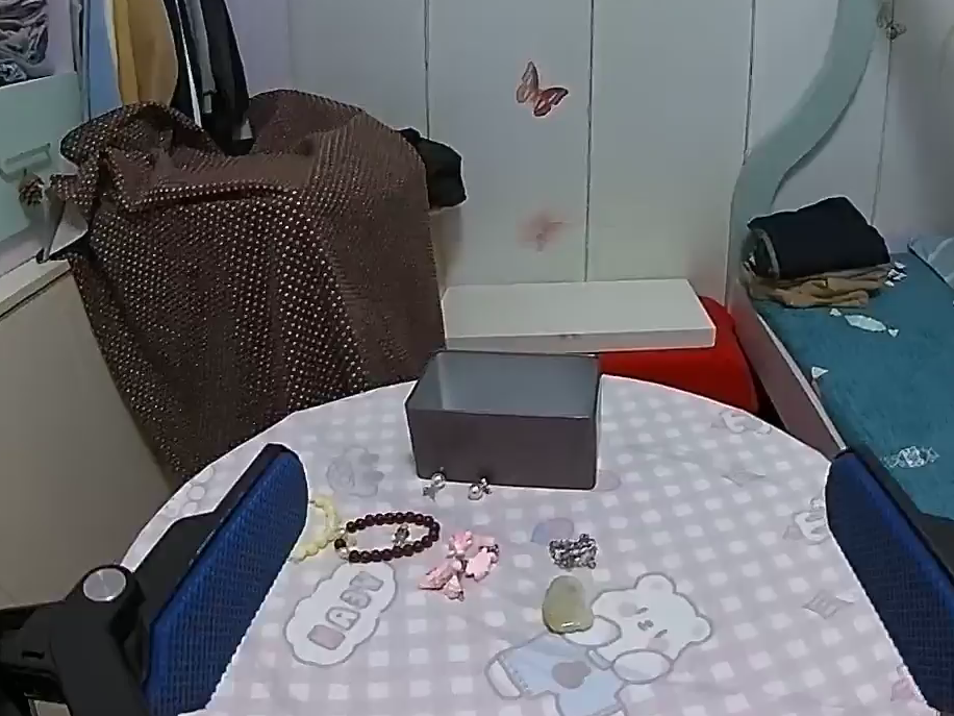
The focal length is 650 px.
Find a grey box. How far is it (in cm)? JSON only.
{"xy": [499, 417], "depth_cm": 45.1}
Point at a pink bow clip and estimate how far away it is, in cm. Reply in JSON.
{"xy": [470, 558], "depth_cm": 40.3}
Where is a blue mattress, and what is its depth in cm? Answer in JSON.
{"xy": [909, 402], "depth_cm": 101.5}
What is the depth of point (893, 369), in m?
1.119
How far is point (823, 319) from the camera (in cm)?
132.5
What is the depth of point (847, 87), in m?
1.485
